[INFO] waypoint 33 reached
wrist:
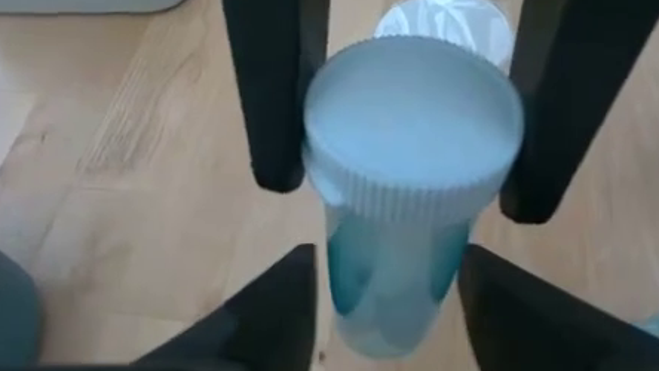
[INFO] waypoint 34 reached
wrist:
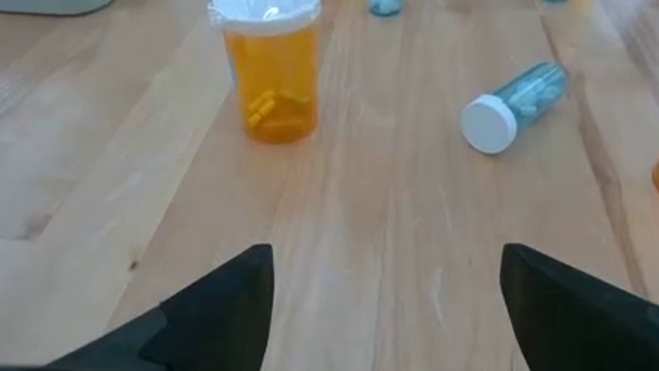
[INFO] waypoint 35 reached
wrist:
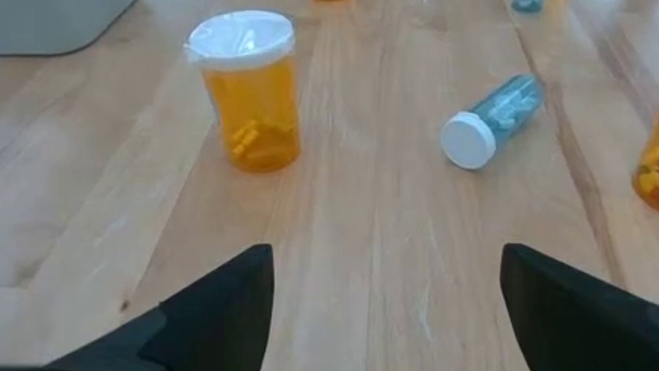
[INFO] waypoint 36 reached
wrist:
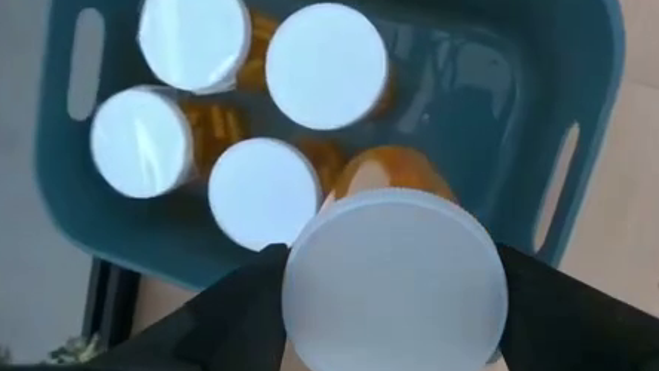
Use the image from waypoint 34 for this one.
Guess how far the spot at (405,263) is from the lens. Looks like 185 millimetres.
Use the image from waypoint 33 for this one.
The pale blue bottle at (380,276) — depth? Its depth is about 73 millimetres.
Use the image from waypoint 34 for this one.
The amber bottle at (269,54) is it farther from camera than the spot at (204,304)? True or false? true
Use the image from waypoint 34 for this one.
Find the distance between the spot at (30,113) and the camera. Around 260 millimetres.
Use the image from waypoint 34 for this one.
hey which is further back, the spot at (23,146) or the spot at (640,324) The farther one is the spot at (23,146).
